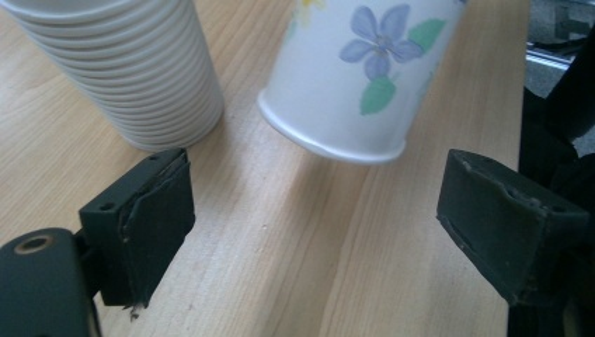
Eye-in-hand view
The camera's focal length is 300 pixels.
(1) For this image, determine the depth of point (505, 55). Use m.
Solution: 0.235
(2) Tell me the distance from the camera to point (379, 162). Use m.
Solution: 0.116
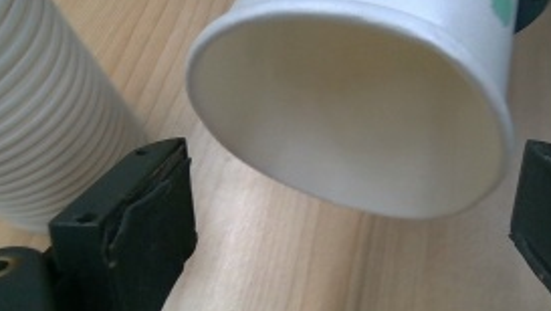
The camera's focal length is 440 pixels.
(3) For this image, determine the depth of point (447, 251). Use m.
Solution: 0.173
(4) Tell me the distance from the camera to point (237, 186). Use m.
Solution: 0.201
